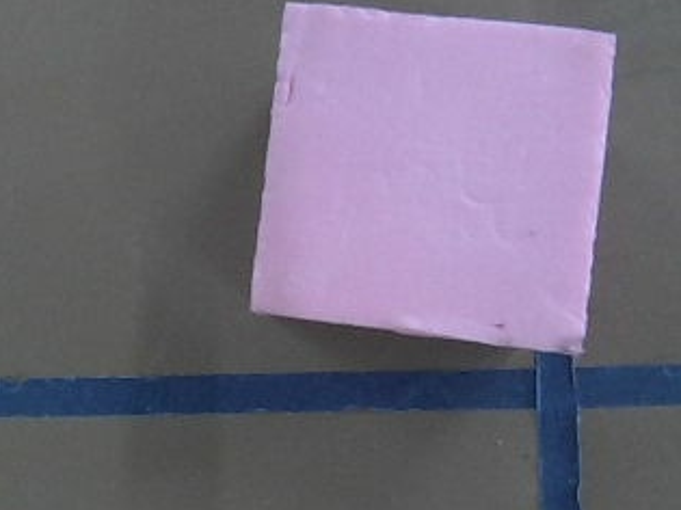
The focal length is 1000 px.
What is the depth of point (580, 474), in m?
0.241
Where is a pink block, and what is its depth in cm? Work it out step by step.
Position in the image: (435, 160)
Edges: (268, 157), (599, 194)
Span in the image = √((599 − 268)² + (194 − 157)²) = 333 px
True span ≈ 6.1 cm
Distance from the camera = focal length × true span / span in the image = 1000 × 6.1 / 333 = 18.3 cm
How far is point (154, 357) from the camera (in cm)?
24.8
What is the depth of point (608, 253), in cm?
24.2
